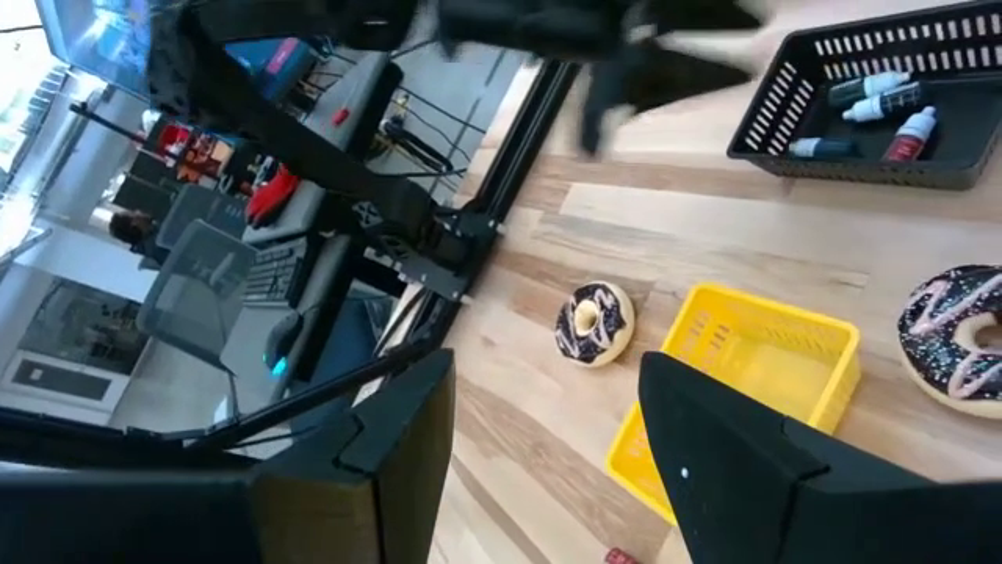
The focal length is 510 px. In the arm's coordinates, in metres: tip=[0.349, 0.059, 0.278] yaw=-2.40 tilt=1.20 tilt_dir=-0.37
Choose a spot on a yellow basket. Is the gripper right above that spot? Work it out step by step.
Yellow basket: at (771, 347)
Where the gripper would land: (940, 538)
Gap right in the picture: about -0.046 m
Gap up in the picture: about 0.132 m
Picture right, in the arm's axes = (cos(yaw), sin(yaw)) = (cos(-2.40), sin(-2.40)) = (-0.737, -0.675)
Picture up, in the arm's axes = (-sin(yaw), cos(yaw)) = (0.675, -0.737)
Move = gap right * picture right + gap up * picture up = -0.046 * (-0.737, -0.675) + 0.132 * (0.675, -0.737) = (0.123, -0.066) m
Goal = tip + move = (0.349, 0.059) + (0.123, -0.066) = (0.472, -0.007) m
Length of the move = sqrt(0.123^2 + (-0.066)^2) = 0.140 m
Lined up (within 0.02 m)? 0.140 >= 0.02, so no
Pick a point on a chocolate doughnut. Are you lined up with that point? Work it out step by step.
Chocolate doughnut: at (597, 318)
Where the gripper would land: (940, 538)
Gap right in the picture: about -0.174 m
Gap up in the picture: about 0.203 m
Picture right, in the arm's axes = (cos(yaw), sin(yaw)) = (cos(-2.40), sin(-2.40)) = (-0.737, -0.675)
Picture up, in the arm's axes = (-sin(yaw), cos(yaw)) = (0.675, -0.737)
Move = gap right * picture right + gap up * picture up = -0.174 * (-0.737, -0.675) + 0.203 * (0.675, -0.737) = (0.265, -0.032) m
Goal = tip + move = (0.349, 0.059) + (0.265, -0.032) = (0.614, 0.027) m
Length of the move = sqrt(0.265^2 + (-0.032)^2) = 0.267 m
Lined up (within 0.02 m)? 0.267 >= 0.02, so no
